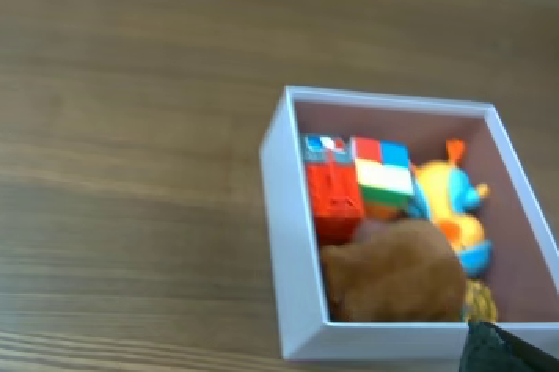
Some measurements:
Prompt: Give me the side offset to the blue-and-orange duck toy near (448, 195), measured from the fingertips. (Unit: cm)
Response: 19.5 cm to the right

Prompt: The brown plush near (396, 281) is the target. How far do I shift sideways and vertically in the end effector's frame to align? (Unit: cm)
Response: 12.1 cm to the right and 15.3 cm down

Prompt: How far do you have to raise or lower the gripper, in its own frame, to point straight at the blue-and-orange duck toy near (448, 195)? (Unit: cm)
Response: 14.2 cm down

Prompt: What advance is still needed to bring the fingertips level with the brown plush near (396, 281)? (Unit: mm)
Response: approx. 209 mm

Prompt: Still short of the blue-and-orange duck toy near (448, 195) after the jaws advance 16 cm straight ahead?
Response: yes

